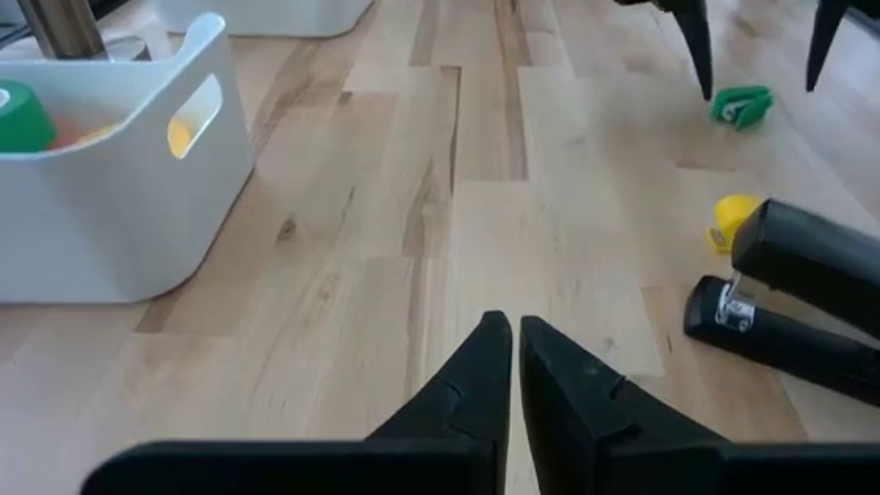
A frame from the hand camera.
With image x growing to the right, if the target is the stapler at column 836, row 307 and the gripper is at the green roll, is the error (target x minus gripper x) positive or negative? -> positive
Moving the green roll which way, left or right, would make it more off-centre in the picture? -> left
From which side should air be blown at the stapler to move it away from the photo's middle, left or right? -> left
